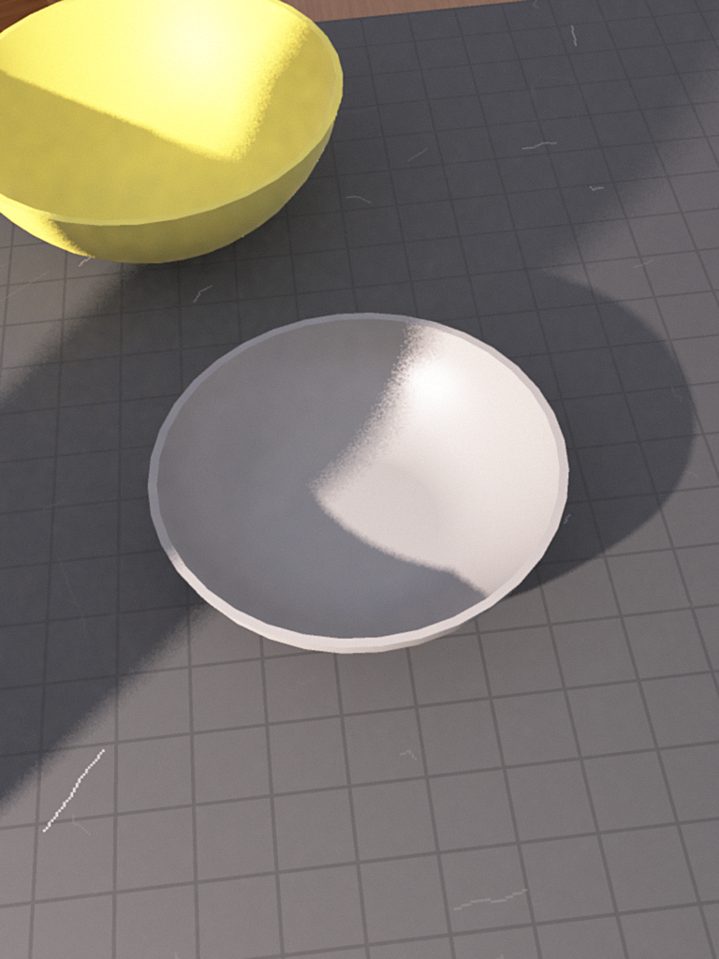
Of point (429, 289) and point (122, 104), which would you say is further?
point (122, 104)

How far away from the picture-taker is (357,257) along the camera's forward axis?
531 millimetres

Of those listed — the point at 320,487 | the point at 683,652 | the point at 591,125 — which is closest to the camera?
the point at 683,652

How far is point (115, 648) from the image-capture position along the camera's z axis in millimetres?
420

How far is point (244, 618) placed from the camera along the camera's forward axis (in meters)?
0.380

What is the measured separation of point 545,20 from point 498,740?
15.67 inches

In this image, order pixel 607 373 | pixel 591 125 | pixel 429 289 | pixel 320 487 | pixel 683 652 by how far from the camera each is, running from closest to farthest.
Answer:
pixel 683 652 → pixel 320 487 → pixel 607 373 → pixel 429 289 → pixel 591 125

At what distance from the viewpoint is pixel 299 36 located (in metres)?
0.546

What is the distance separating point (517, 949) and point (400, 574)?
0.424ft

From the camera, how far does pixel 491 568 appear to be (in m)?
0.417

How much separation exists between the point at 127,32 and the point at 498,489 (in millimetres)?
294

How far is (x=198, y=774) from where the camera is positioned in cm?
39.1

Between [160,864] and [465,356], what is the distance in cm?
20.3

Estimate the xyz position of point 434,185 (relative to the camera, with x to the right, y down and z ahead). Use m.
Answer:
(0.034, -0.132, 0.557)

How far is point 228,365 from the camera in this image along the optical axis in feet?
1.465

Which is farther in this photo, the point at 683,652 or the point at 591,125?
the point at 591,125

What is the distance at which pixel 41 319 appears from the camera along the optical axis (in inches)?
20.35

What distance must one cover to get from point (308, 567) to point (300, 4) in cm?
207.5

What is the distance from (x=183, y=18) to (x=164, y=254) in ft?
0.478

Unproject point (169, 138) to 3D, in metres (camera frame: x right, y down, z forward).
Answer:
(-0.089, -0.159, 0.578)

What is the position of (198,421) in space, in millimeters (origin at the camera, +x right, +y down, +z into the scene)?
(-57, -21, 441)

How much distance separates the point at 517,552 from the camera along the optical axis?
0.412 metres
